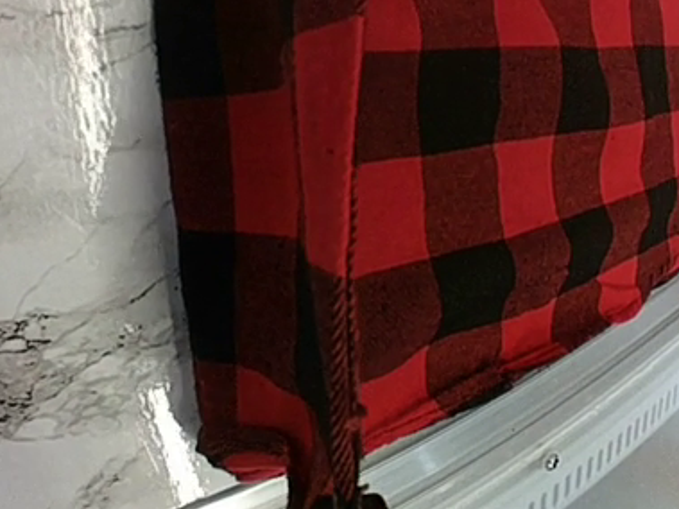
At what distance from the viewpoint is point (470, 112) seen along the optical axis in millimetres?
225

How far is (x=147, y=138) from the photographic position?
0.173m

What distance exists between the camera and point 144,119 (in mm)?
171

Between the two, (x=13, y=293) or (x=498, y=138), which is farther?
(x=498, y=138)

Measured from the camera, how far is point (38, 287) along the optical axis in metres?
0.163

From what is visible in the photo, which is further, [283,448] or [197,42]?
[283,448]

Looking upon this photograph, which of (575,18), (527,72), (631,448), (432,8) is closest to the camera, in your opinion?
(432,8)

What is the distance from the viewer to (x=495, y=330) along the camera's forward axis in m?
0.253

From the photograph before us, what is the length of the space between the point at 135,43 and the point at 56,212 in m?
0.055

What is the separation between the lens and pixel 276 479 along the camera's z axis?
0.220 metres

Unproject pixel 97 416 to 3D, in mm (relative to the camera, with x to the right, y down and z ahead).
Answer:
(-77, 53, 179)

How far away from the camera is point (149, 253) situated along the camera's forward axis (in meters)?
0.180

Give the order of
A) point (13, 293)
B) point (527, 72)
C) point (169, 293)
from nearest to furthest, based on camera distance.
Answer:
point (13, 293)
point (169, 293)
point (527, 72)

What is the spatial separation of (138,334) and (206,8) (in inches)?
4.03

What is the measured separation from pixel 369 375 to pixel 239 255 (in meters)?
0.069

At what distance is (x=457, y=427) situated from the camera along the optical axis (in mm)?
267

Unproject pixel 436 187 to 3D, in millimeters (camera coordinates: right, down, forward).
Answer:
(36, -25, 223)

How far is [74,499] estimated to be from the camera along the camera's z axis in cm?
17.8

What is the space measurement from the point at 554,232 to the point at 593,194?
0.040m

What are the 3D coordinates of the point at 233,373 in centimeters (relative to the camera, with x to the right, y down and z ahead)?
(-3.4, 3.9, 19.4)

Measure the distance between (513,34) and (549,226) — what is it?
0.285ft

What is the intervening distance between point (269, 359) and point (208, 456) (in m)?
0.044
